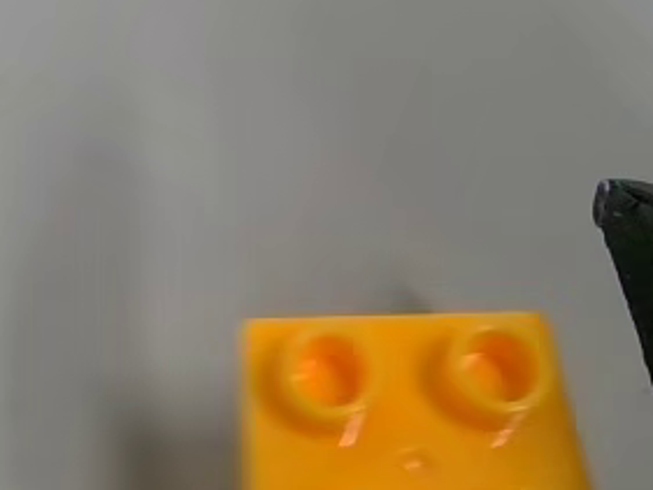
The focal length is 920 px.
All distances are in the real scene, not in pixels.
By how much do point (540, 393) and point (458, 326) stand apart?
1.1 centimetres

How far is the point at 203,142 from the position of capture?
15.2 centimetres

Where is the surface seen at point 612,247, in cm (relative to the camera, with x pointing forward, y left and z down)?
(10.7, -3.1, 0.0)

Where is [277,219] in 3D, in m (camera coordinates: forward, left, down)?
(0.145, 0.008, -0.004)

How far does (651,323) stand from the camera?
0.324 ft

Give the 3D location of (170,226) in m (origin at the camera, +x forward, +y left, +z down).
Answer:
(0.143, 0.024, -0.003)

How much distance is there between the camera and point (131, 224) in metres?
0.142

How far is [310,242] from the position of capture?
143 millimetres

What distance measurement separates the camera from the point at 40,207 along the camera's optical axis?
0.466 feet

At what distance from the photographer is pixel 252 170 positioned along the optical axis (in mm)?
150

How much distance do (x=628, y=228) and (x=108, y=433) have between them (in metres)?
0.070

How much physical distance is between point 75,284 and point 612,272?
0.259ft

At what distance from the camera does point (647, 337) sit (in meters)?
0.100

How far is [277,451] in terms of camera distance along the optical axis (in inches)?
3.60

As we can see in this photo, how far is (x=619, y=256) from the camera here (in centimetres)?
10.5

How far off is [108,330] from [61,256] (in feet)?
0.050
